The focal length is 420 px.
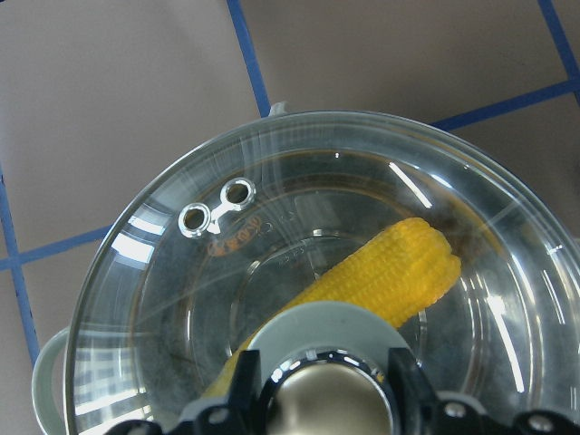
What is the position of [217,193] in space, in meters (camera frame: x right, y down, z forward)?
(-0.041, -0.011, 0.221)

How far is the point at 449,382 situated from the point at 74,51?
0.397 meters

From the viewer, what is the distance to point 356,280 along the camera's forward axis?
0.776 feet

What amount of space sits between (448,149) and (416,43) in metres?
0.177

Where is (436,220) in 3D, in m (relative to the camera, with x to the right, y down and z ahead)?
(0.079, 0.003, 0.236)

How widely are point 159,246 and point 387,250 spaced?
12.5 cm

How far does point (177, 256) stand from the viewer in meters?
0.235

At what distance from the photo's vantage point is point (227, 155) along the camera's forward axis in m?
0.210

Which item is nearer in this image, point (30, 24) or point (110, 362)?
point (110, 362)

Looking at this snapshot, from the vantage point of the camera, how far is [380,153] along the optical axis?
0.711 ft

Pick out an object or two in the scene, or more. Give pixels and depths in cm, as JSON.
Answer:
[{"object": "corn", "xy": [398, 272], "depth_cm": 23.0}, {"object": "lid", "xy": [272, 236], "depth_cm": 28.0}]

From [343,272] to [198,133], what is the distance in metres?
0.183

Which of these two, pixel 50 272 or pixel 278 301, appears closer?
pixel 278 301

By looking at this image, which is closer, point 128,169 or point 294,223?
point 294,223

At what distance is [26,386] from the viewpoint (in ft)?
1.130

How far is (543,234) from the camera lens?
0.192 m

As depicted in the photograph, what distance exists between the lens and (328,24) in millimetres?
348

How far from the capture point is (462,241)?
22.9cm
